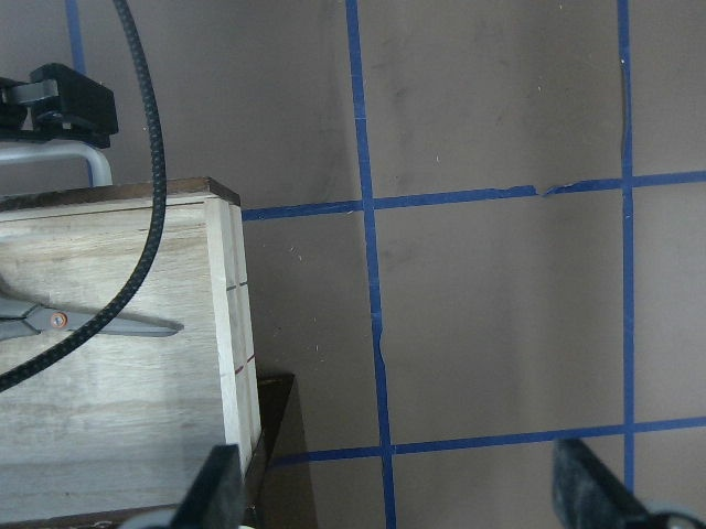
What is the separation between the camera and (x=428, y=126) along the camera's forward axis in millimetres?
454

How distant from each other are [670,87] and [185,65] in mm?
427

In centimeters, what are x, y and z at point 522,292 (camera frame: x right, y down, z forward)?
(15.5, 2.4, 47.3)

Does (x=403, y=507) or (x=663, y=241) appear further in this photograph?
(x=403, y=507)

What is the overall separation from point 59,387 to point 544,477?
43.3cm

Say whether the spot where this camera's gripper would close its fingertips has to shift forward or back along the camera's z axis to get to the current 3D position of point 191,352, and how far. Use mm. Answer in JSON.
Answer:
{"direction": "forward", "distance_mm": 201}

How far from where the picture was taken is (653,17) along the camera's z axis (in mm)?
443

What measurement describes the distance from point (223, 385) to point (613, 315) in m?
0.363

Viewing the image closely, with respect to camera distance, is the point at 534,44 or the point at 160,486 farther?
the point at 534,44

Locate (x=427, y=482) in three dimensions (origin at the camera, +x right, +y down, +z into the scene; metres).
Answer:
(0.071, 0.209, 0.496)

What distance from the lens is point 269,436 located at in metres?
0.398

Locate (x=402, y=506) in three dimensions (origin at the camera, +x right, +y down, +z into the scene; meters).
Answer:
(0.047, 0.234, 0.499)

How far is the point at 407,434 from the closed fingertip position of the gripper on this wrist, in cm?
34.7

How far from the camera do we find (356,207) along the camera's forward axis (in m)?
0.462

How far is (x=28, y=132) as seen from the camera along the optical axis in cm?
27.9

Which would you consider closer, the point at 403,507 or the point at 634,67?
the point at 634,67

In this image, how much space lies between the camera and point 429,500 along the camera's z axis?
49.8 centimetres

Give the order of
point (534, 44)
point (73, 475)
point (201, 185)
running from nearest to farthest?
1. point (201, 185)
2. point (73, 475)
3. point (534, 44)

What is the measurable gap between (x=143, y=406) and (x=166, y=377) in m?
0.025

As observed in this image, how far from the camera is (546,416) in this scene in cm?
48.9

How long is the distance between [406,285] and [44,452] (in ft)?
1.017

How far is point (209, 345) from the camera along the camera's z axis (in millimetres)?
361

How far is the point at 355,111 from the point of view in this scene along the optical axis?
1.481ft

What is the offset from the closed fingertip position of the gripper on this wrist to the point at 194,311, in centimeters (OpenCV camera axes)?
(-12.5, -2.6, 20.2)

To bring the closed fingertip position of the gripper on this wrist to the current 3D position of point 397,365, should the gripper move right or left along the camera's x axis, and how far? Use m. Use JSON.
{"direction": "right", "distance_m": 0.028}

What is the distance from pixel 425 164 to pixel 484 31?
0.125 m

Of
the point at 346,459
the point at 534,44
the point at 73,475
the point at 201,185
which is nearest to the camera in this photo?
the point at 201,185
